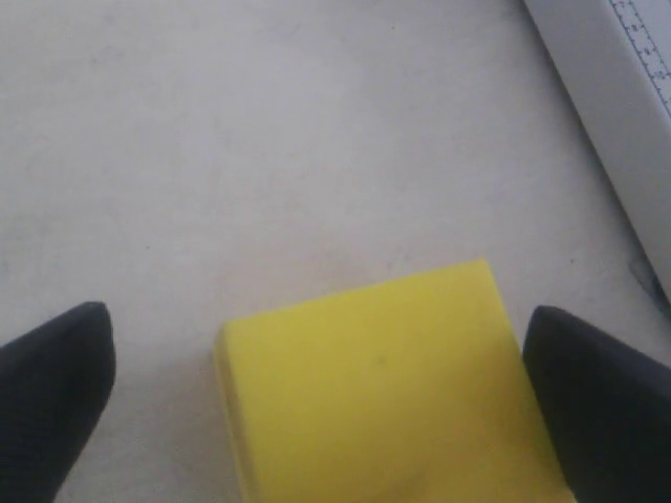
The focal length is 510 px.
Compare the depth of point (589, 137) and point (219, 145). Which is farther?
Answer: Farther: point (589, 137)
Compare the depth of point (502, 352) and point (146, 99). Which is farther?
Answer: Farther: point (146, 99)
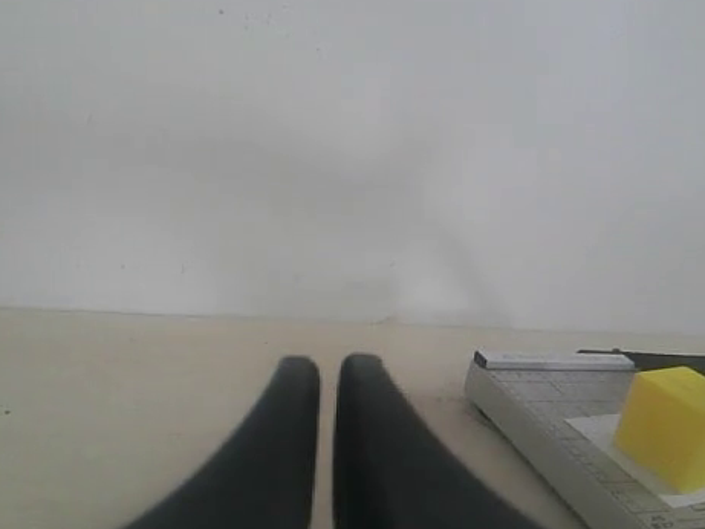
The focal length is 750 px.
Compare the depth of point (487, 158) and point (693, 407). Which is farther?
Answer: Farther: point (487, 158)
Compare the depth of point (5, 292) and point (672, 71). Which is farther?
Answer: Farther: point (672, 71)
